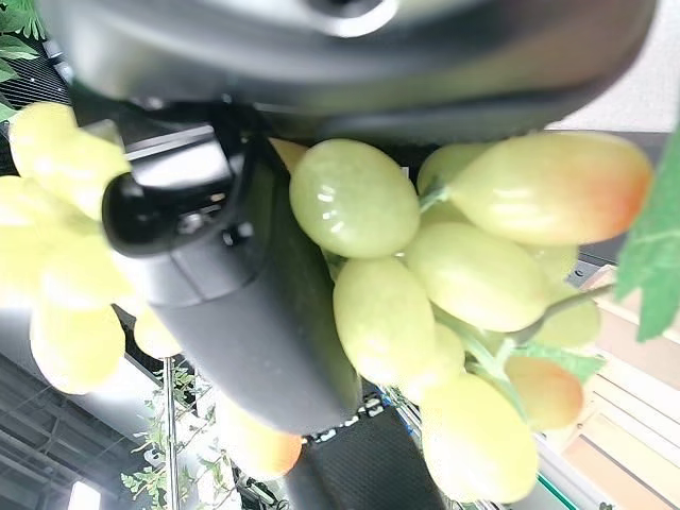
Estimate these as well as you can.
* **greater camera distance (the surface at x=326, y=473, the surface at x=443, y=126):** the surface at x=326, y=473
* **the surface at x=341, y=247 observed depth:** 6.7 cm
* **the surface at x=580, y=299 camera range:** 8.8 cm
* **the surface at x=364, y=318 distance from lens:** 7.2 cm
